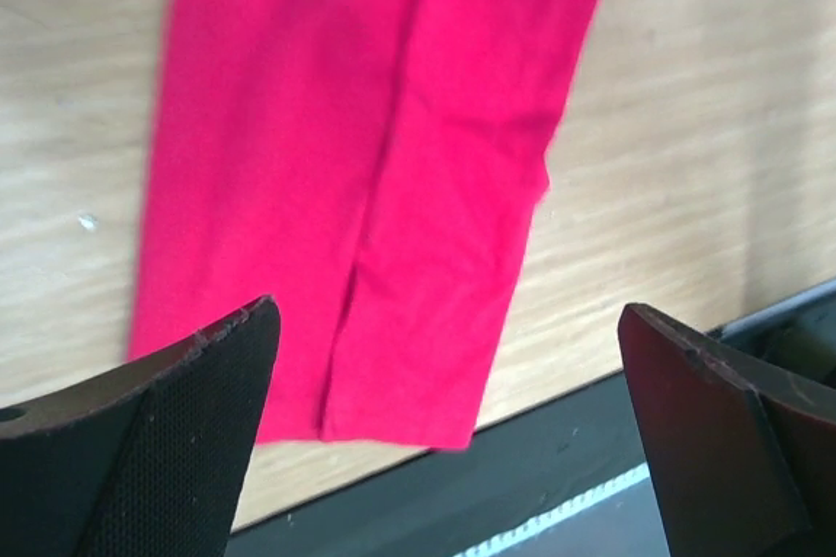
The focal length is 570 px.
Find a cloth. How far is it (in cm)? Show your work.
Position in the image: (372, 48)
Endpoints: (154, 126), (546, 179)
Apparent size = √((546 - 154)² + (179 - 126)²) = 396 px
Actual size ≈ 21.0 cm
Depth = focal length · actual size / apparent size = 570 · 21.0 / 396 = 30.2 cm
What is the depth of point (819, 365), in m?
0.45
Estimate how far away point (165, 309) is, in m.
0.28
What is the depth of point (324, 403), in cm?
34.2
